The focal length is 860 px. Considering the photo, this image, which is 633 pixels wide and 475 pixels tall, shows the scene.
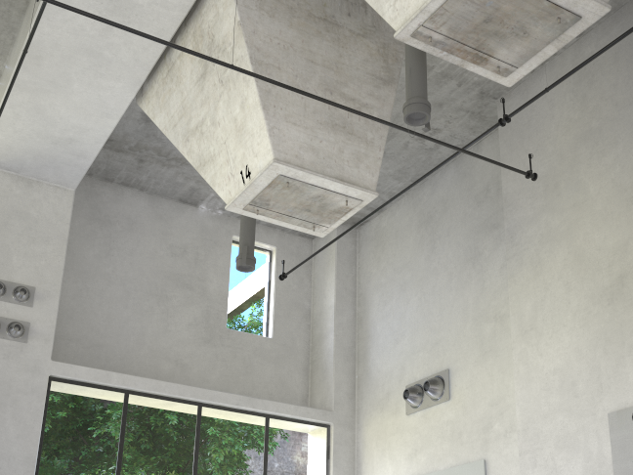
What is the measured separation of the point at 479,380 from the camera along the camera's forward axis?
11462 mm

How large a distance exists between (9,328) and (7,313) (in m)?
0.25

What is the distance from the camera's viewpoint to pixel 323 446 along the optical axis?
34.4 meters

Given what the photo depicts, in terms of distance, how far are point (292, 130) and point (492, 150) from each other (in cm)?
486

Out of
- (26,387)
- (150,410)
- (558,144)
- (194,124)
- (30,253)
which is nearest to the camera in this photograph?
(194,124)

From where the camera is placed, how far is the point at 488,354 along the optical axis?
1144cm

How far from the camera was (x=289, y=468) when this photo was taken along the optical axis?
40029 millimetres

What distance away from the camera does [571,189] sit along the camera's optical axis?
1024cm

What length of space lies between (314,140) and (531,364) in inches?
149

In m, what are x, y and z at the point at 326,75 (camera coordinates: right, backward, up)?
(0.10, -9.10, 1.66)

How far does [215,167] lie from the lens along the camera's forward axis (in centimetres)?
935

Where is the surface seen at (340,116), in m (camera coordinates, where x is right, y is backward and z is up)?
(0.24, -8.98, 1.23)

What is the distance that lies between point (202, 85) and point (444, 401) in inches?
218

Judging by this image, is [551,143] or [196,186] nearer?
[551,143]

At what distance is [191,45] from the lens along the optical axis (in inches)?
382

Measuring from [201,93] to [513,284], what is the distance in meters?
4.43

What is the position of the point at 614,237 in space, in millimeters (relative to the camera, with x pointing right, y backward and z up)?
(3250, -9449, -3)

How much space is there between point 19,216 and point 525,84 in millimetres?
7233

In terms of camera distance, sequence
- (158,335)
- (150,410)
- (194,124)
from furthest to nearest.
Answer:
(150,410) → (158,335) → (194,124)

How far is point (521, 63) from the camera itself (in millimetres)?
7121

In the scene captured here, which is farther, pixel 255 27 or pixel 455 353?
pixel 455 353

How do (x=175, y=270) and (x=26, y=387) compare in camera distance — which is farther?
(x=175, y=270)

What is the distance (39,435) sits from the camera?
11.2m
